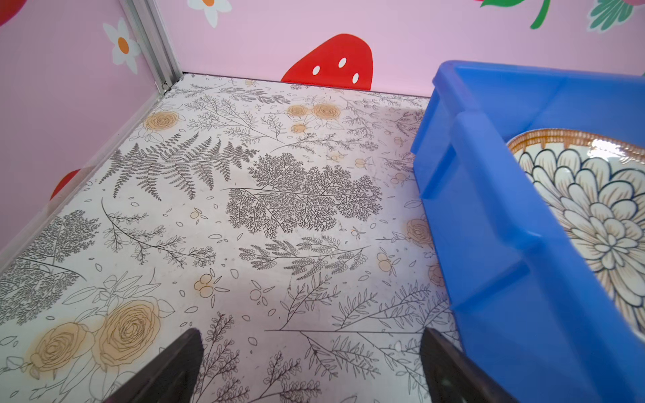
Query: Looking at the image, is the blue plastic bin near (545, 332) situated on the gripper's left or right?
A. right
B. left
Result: A. right
